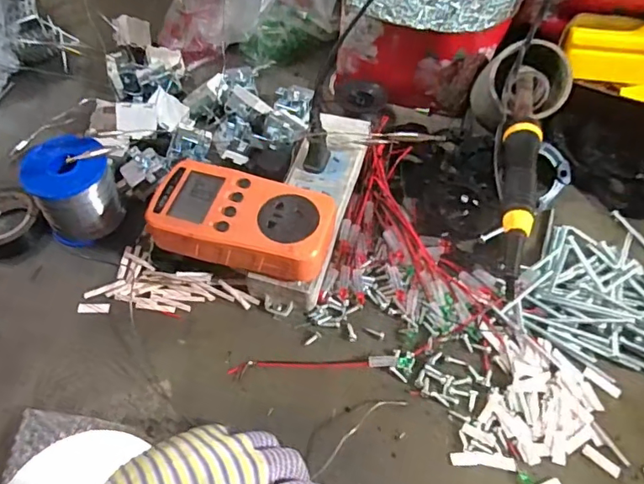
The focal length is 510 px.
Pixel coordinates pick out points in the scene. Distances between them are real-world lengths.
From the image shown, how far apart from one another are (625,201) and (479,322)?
0.615 ft

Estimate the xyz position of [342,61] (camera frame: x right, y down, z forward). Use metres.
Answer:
(0.018, -0.177, 0.511)

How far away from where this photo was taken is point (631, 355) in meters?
0.379

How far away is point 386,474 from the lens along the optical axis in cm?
32.3

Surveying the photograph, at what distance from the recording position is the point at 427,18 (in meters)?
0.524

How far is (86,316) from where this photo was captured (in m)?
0.369

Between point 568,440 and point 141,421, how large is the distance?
27.6cm

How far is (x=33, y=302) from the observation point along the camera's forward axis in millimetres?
372

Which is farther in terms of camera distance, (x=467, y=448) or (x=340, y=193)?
(x=340, y=193)

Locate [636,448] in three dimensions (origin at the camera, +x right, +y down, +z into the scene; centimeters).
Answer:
(19.6, 13.0, 34.4)

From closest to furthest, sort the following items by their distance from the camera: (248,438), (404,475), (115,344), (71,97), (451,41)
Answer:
(248,438)
(404,475)
(115,344)
(451,41)
(71,97)

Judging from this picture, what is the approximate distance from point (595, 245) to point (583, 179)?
0.262 ft

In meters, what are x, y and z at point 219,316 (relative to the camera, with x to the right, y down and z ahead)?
(-0.079, 0.056, 0.380)

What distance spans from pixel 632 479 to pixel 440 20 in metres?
0.415

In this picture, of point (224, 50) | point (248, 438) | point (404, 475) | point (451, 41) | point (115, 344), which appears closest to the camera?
point (248, 438)

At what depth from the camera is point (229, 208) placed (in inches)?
13.91

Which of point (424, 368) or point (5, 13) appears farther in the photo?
point (5, 13)

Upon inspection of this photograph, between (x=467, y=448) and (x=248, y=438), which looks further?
(x=467, y=448)

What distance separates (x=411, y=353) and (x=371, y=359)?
1.18 inches

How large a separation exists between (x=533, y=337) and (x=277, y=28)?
15.51 inches

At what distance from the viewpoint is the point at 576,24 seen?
1.697ft

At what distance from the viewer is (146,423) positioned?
33.0cm

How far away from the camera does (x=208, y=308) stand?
38.3 centimetres
